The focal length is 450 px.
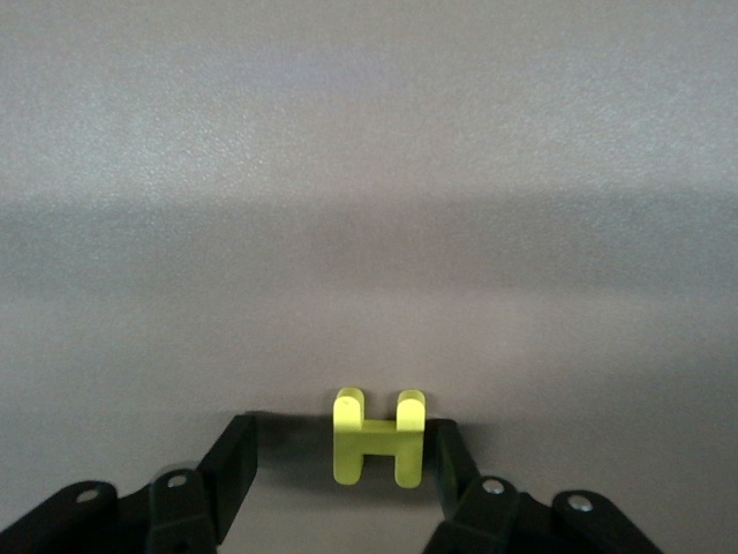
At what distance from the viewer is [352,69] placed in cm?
12.8

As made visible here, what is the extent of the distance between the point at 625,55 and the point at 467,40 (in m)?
0.04

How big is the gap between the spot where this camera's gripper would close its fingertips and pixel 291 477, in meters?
0.02

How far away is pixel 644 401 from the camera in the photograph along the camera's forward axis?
0.14 metres

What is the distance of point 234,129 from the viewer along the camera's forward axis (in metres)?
0.13

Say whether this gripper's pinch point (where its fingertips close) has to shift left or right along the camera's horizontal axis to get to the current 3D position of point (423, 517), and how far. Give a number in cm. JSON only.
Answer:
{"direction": "right", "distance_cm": 2.8}

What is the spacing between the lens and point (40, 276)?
0.15 metres

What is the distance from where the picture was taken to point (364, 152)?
0.434 ft

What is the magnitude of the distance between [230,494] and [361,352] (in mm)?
57

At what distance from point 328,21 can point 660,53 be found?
0.09 metres

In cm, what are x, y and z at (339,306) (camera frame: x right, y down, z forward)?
(-1.0, 0.8, 14.2)

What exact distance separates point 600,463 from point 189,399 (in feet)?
0.46

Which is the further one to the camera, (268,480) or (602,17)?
(268,480)

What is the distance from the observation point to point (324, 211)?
136 mm

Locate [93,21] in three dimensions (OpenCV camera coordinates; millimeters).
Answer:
(-82, -77, 130)

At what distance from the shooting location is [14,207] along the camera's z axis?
5.61 inches

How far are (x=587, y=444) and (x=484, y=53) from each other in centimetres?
12.5

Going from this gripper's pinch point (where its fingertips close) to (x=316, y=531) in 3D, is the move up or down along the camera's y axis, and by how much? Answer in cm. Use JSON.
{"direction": "down", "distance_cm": 2.6}

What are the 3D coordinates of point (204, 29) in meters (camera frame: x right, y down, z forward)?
(-0.049, -0.073, 0.129)

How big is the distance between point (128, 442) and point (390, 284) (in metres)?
0.11

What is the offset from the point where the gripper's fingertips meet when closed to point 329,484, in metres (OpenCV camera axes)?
(-0.005, 0.007, -0.011)

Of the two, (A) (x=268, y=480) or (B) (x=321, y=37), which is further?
(A) (x=268, y=480)

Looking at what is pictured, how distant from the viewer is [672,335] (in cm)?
13.6

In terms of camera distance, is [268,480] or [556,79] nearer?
[556,79]

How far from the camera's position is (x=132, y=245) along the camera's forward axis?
0.14 meters
